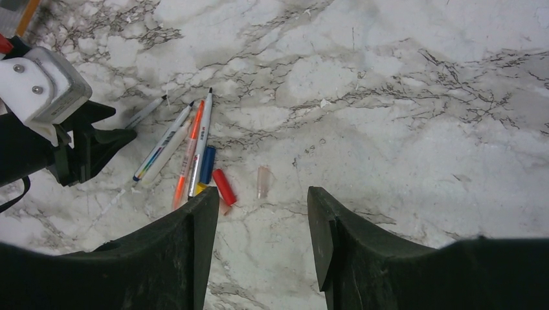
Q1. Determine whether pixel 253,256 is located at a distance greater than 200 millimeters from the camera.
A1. Yes

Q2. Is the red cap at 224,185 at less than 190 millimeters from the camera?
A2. No

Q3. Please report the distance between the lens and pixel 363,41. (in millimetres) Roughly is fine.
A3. 257

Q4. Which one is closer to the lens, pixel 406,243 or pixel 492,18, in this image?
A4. pixel 406,243

